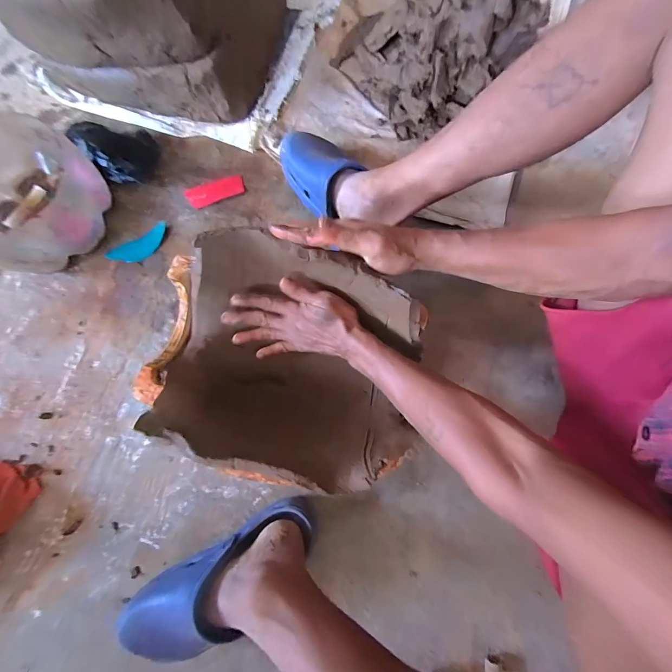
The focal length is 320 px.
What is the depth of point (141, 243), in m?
0.581
